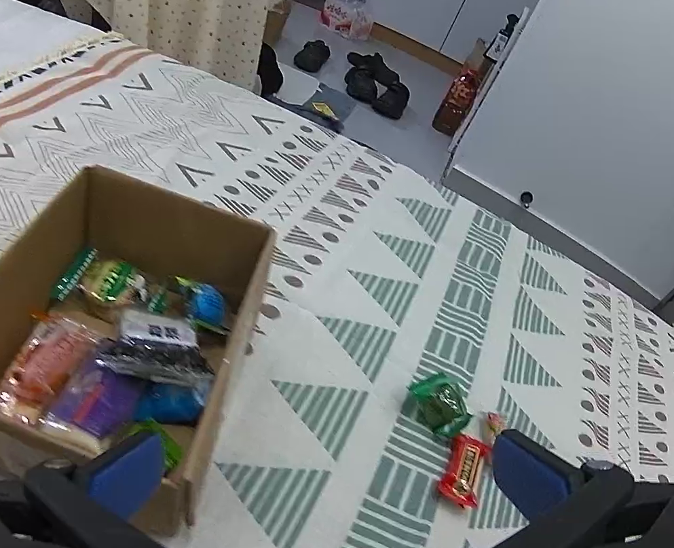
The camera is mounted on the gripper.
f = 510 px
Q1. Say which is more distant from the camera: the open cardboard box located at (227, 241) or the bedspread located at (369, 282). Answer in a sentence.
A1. The bedspread is the farther one.

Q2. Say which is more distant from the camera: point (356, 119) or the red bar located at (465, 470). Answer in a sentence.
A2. Point (356, 119) is the farther one.

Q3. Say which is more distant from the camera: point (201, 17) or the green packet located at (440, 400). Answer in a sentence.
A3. Point (201, 17) is the farther one.

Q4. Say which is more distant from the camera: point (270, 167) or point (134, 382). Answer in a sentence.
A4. Point (270, 167) is the farther one.

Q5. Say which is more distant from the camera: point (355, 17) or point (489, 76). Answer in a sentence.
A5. Point (355, 17) is the farther one.

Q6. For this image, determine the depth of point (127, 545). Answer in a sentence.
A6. It's 0.062 meters away.

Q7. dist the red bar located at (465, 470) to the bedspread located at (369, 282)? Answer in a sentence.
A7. It's about 0.215 meters.

